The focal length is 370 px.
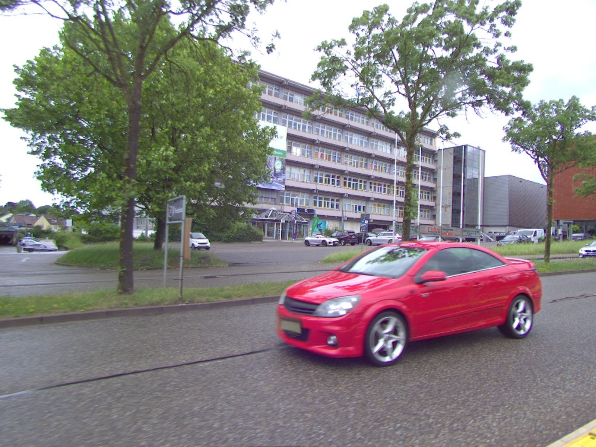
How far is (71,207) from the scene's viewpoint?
1924 centimetres

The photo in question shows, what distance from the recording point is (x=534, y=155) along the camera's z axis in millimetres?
18380

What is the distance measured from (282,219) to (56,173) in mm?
41509

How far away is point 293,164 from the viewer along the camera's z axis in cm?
6451

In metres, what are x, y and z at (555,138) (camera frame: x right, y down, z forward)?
(11.56, -3.67, 16.86)

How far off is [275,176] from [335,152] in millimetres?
16097

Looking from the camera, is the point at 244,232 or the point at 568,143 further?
the point at 244,232

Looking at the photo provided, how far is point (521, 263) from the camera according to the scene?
5598 millimetres

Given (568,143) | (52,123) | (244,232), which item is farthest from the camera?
(244,232)

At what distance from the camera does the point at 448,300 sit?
479 cm

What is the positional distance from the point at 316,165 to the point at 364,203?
15.4 meters

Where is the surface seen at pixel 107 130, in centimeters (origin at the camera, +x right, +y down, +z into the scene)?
(-776, -362, 1473)

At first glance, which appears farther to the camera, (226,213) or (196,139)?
(226,213)

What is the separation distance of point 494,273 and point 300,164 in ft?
200

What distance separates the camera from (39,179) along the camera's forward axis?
1754cm

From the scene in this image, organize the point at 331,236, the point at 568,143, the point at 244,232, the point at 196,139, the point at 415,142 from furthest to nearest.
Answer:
the point at 244,232, the point at 331,236, the point at 568,143, the point at 196,139, the point at 415,142

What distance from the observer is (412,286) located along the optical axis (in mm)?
4682

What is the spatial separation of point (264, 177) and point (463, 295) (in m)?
14.6

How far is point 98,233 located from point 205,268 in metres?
33.9

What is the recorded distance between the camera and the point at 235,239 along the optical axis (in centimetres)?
4657

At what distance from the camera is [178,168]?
15.8 meters

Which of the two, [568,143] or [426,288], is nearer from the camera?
[426,288]

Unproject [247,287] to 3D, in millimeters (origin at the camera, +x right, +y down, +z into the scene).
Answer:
(-1256, 1517, 9078)
